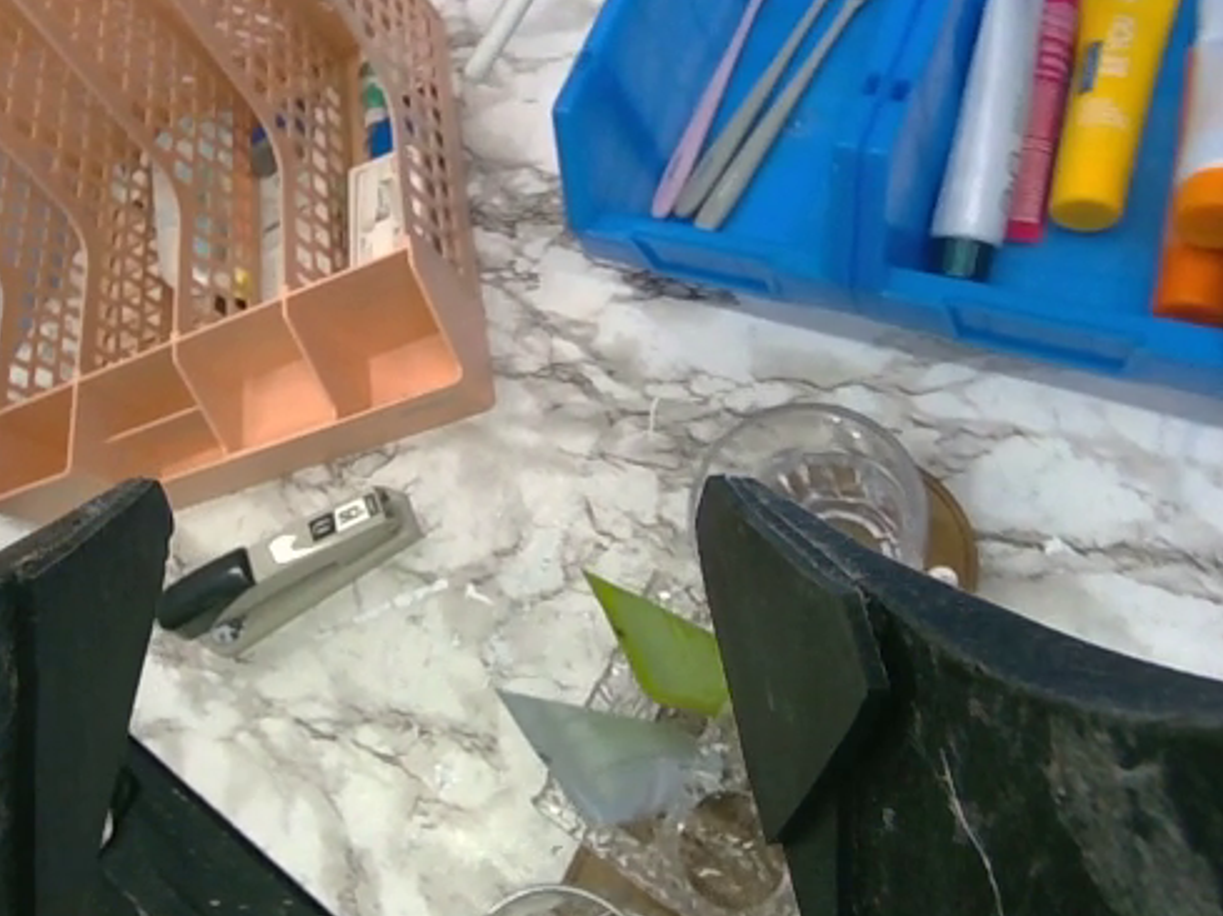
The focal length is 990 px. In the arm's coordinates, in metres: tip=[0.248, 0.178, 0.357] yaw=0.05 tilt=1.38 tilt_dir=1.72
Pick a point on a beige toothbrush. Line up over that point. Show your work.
Beige toothbrush: pixel (736, 178)
Going straight down, the gripper lands at: (819, 739)
Error right in the picture: about 0.007 m (as if seen from straight overhead; perspective puts the point's pixel left of the landing spot)
Error up in the picture: about 0.287 m
Picture right, in the arm's axes = (cos(yaw), sin(yaw)) = (cos(0.05), sin(0.05)) = (0.999, 0.050)
Picture up, in the arm's axes = (-sin(yaw), cos(yaw)) = (-0.050, 0.999)
Move = error right * picture right + error up * picture up = 0.007 * (0.999, 0.050) + 0.287 * (-0.050, 0.999) = (-0.007, 0.287) m
Target = tip + move = (0.248, 0.178) + (-0.007, 0.287) = (0.241, 0.465) m
Length of the move = sqrt((-0.007)^2 + 0.287^2) = 0.287 m
Lined up before moving (within 0.02 m)? 0.287 >= 0.02, so no
